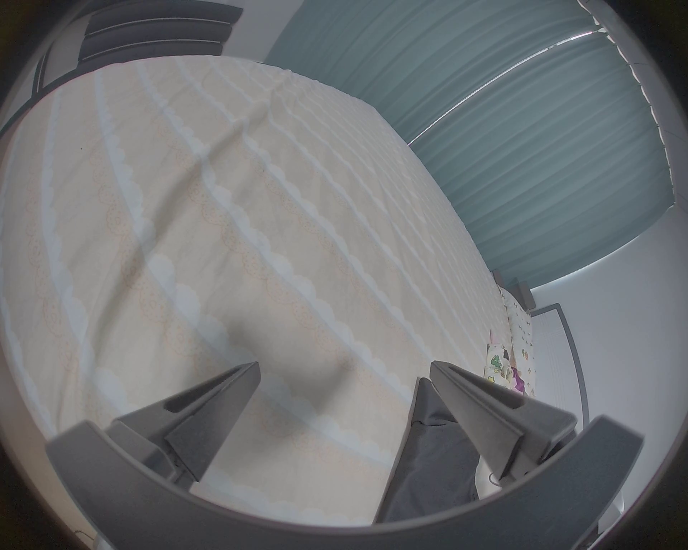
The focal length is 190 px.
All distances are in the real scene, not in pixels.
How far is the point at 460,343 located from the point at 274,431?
0.384 m

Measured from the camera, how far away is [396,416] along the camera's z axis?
0.167 metres

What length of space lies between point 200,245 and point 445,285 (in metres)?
0.430

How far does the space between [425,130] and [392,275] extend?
139.7 cm

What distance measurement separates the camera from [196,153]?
0.418ft

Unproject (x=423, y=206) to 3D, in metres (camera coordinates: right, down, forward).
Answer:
(0.240, -0.204, 0.508)

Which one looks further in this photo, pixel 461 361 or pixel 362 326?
pixel 461 361

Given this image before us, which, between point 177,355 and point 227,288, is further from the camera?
point 227,288

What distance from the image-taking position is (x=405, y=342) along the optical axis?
0.221 meters

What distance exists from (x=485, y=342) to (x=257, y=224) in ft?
2.173

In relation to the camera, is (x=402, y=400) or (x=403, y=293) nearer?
(x=402, y=400)

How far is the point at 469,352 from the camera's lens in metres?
0.357

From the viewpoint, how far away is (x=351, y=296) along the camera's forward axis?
0.625ft

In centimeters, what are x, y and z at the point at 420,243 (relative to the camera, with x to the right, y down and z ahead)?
(16.3, -6.7, 36.9)

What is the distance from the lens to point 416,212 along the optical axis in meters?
0.434

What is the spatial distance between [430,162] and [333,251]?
142.9cm

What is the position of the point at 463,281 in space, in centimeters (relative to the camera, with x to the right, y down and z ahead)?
(36.7, 1.8, 50.4)

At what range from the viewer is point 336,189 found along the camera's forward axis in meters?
0.246

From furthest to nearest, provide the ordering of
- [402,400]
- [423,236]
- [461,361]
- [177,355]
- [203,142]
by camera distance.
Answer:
[423,236], [461,361], [402,400], [203,142], [177,355]

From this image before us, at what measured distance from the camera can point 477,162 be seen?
1.015m

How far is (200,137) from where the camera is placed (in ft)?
0.438

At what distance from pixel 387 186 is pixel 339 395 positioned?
393 mm

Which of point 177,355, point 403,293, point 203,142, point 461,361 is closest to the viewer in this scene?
point 177,355
